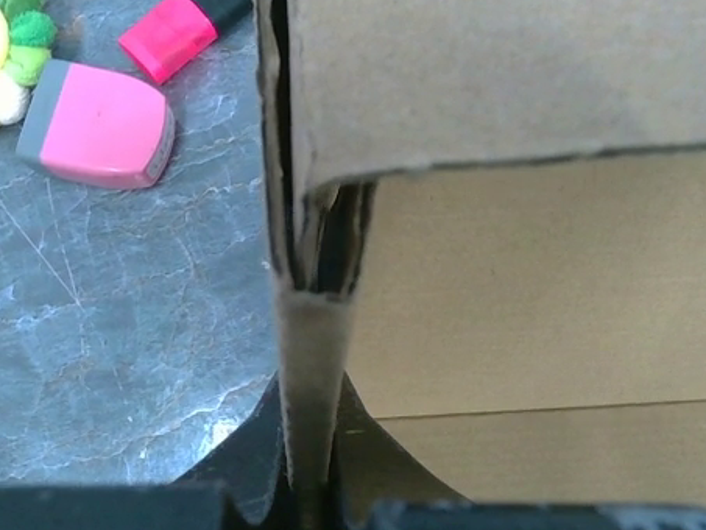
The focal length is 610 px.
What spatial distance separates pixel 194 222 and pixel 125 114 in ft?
0.157

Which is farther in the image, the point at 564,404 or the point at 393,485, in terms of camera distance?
the point at 564,404

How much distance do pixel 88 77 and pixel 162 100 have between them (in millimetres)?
30

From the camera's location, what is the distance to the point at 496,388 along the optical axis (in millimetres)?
208

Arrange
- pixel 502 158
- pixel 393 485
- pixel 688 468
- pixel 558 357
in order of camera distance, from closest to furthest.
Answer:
1. pixel 502 158
2. pixel 393 485
3. pixel 558 357
4. pixel 688 468

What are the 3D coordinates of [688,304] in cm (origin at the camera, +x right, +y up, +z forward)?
(9.5, -1.1, 17.7)

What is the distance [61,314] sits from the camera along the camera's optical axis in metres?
0.235

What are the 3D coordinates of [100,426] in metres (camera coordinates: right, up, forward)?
(-0.097, -0.062, 0.225)

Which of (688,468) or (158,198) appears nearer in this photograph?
(688,468)

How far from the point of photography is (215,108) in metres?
0.255

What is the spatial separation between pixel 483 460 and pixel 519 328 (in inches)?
2.44

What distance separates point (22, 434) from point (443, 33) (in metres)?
0.228

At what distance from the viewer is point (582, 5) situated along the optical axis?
2.56 inches

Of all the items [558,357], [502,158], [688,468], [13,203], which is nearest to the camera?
[502,158]

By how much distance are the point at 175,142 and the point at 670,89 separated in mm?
221

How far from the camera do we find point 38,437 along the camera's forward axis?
22.4cm

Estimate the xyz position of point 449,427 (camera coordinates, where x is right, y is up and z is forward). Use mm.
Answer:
(35, -59, 219)

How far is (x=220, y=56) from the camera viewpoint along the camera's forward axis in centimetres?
26.0

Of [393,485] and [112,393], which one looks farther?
[112,393]

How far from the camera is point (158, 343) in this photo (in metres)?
0.233

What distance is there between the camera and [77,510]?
0.033 metres

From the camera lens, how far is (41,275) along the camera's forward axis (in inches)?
9.38

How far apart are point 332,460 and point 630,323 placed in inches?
5.09
